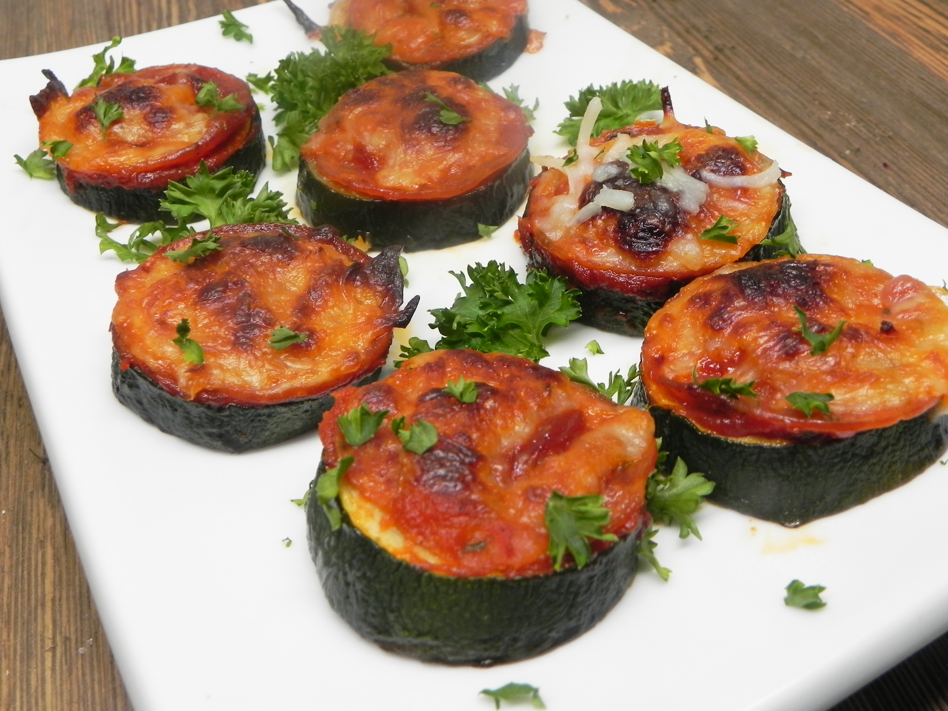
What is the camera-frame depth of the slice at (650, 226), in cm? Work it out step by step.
Edge pixels: (580, 320), (764, 155)
Actual size across the line of sight ≈ 5.8 cm
Apparent size = √((764 − 580)² + (320 − 155)²) = 247 px
Focal length ≈ 1010 px
Distance from the camera = focal length × actual size ÷ apparent size = 1010 × 5.8 ÷ 247 = 23.7 cm
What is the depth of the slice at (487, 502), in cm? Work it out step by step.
Edge pixels: (306, 515), (650, 515)
Actual size across the line of sight ≈ 5.7 cm
Apparent size = 650 − 306 = 344 px
Distance from the camera = focal length × actual size ÷ apparent size = 1010 × 5.7 ÷ 344 = 16.7 cm
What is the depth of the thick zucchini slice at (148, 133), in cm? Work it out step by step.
Edge pixels: (38, 139), (265, 141)
Actual size across the line of sight ≈ 6.0 cm
Apparent size = √((265 − 38)² + (141 − 139)²) = 227 px
Distance from the camera = focal length × actual size ÷ apparent size = 1010 × 6.0 ÷ 227 = 26.7 cm
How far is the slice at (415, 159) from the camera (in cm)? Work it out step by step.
Edge pixels: (299, 165), (532, 165)
Actual size across the line of sight ≈ 5.9 cm
Apparent size = 532 − 299 = 233 px
Distance from the camera = focal length × actual size ÷ apparent size = 1010 × 5.9 ÷ 233 = 25.6 cm
